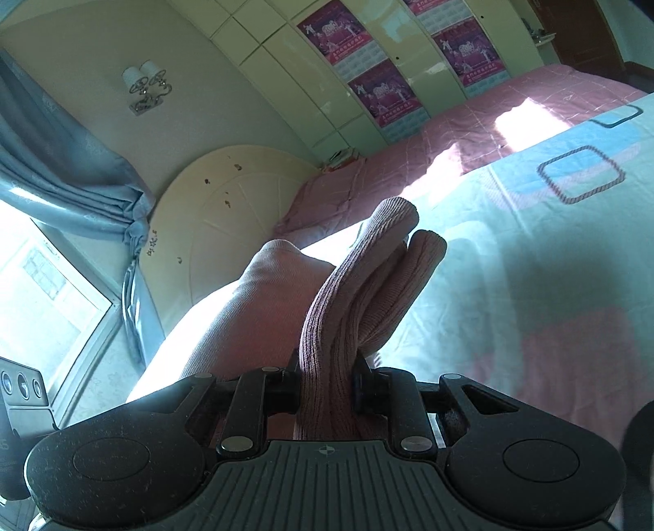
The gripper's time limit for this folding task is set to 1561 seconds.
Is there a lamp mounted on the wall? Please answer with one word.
Yes

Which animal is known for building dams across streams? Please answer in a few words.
The beaver

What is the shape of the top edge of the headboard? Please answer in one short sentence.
The top edge of the headboard is curved.

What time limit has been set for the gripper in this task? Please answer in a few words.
1561 seconds

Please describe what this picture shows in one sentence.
A black gripper holds a pink knitted item above a bed with pink and light blue bedding, beside a bright window with a blue curtain.

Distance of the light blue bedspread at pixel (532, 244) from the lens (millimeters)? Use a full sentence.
Along the camera's viewing axis, the light blue bedspread at pixel (532, 244) is 270 millimeters out.

